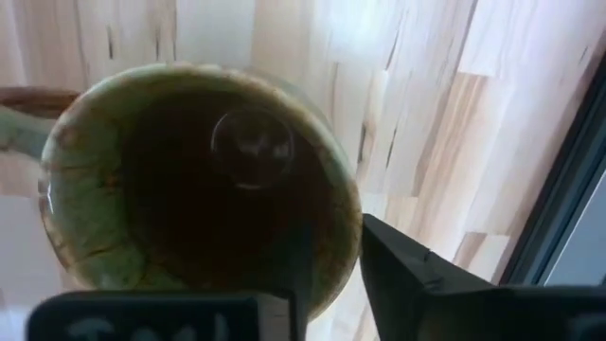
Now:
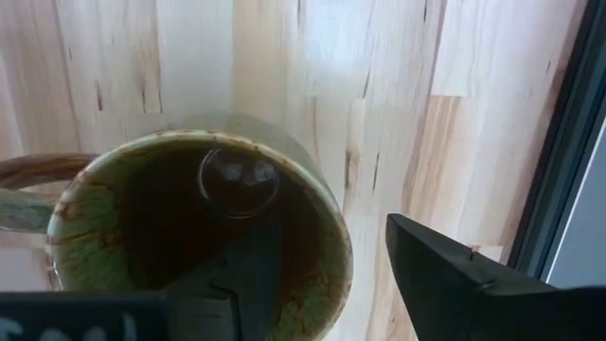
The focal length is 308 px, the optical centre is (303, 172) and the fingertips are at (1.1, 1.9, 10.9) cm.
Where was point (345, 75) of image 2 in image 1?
[370, 42]
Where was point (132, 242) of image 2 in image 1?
[133, 188]
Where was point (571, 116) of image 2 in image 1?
[600, 109]
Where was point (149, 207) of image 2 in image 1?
[158, 159]
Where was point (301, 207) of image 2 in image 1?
[312, 174]
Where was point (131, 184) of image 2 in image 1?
[137, 124]
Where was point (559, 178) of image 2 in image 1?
[578, 172]
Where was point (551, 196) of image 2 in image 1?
[568, 189]
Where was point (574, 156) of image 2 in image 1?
[596, 154]
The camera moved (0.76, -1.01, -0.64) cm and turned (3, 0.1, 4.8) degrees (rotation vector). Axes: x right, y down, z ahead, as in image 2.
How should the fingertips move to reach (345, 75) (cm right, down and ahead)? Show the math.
Same point in image 1: (370, 42)
Lens distortion: small
With the camera's turn undone = (370, 42) rotated by (-3, -0.1, -4.8) degrees = (358, 56)
Shift in y = 56 - 75 = -19 px
Pixels from centre = 56 - 172 = -116 px
Depth = (focal length * move down - pixels from centre * move ahead) / shift = (308 * (-1.01) - (-116) * (-0.64)) / (-19) = (-311.08 - 74.24) / (-19) = -385.32 / (-19) = 20.3 cm
Right of the camera = (x - centre x) * depth / focal length = (345 - 303) * 20.3 / 308 = 2.8 cm
Down from the camera = (y - centre y) * depth / focal length = (75 - 172) * 20.3 / 308 = -6.4 cm
From the fingertips = (right, down, depth) - fingertips = (2.8, -6.4, 20.3) - (1.1, 1.9, 10.9) = (1.7, -8.3, 9.4) cm
Would closing now pinch that exact spot? no
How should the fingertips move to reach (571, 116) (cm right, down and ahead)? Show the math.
Same point in image 1: (600, 109)
Lens distortion: small
With the camera's turn undone = (600, 109) rotated by (-3, -0.1, -4.8) degrees = (590, 102)
Shift in x = 590 - 571 = 19 px
Pixels from centre = 590 - 303 = 287 px
Depth = (focal length * move right - pixels from centre * move ahead) / shift = (308 * 0.76 - 287 * (-0.64)) / 19 = (234.08 - (-183.68)) / 19 = 417.76 / 19 = 22.0 cm
Right of the camera ≈ 19.4 cm
Down from the camera ≈ -4.1 cm
From the fingertips = (right, down, depth) - fingertips = (19.4, -4.1, 22.0) - (1.1, 1.9, 10.9) = (18.3, -6.0, 11.1) cm
Would closing now pinch that exact spot? no
